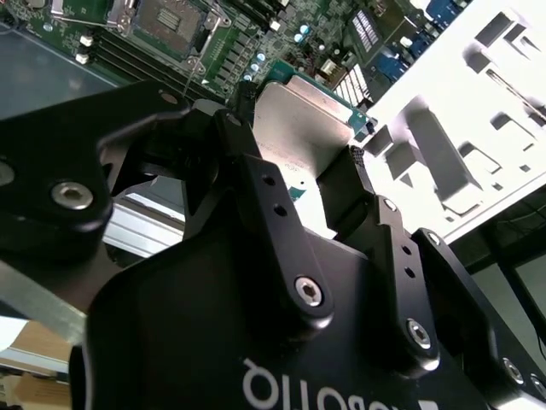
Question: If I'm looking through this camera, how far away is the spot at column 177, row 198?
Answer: 310 mm.

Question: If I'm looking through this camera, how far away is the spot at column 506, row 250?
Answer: 1475 mm.

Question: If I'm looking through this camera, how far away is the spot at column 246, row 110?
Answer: 132 mm.

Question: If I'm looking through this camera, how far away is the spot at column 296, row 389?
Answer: 61 mm.

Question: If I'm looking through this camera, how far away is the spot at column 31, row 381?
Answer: 1325 mm.

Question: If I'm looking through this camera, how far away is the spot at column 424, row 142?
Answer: 372 mm.

